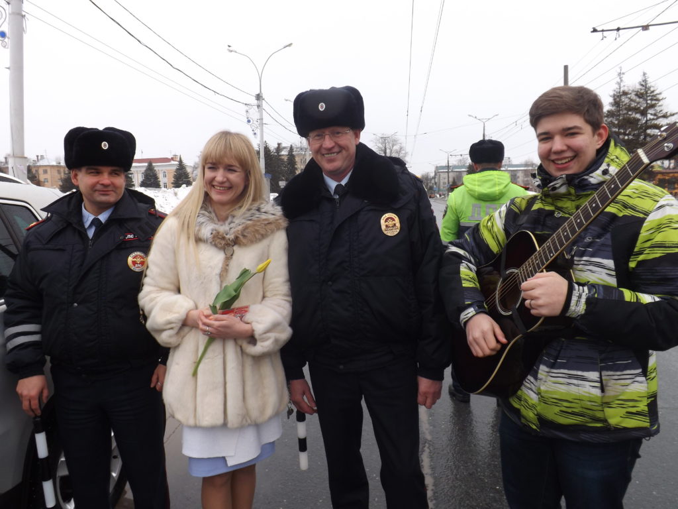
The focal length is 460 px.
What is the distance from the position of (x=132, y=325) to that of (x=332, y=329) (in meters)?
0.99

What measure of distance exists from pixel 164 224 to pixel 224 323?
64cm

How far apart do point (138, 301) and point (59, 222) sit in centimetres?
59

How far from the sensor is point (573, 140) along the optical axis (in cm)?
171

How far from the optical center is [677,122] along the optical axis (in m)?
1.44

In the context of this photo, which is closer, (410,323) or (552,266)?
(552,266)

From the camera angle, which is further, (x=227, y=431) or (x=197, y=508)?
(x=197, y=508)

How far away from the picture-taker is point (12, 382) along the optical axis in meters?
2.28

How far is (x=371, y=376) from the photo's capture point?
2248 mm

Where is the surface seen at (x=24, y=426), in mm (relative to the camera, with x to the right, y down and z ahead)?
(-1579, 864, 2297)

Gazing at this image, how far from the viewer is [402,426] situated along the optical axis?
2244 mm

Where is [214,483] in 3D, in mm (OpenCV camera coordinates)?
(-608, 1114, 2225)

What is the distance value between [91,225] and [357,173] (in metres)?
1.41

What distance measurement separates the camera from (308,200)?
92.8 inches

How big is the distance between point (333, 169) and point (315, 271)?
1.75 ft

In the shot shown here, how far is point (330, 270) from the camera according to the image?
2215mm

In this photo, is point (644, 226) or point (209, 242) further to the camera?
point (209, 242)

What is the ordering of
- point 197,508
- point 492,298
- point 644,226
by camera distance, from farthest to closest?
point 197,508 → point 492,298 → point 644,226

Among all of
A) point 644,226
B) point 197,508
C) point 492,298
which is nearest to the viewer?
point 644,226

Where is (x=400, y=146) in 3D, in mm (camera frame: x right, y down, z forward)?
(9552, -16602, 70500)

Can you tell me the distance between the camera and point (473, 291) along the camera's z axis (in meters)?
2.06

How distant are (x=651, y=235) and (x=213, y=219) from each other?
184 centimetres

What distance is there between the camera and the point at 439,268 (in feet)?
7.36
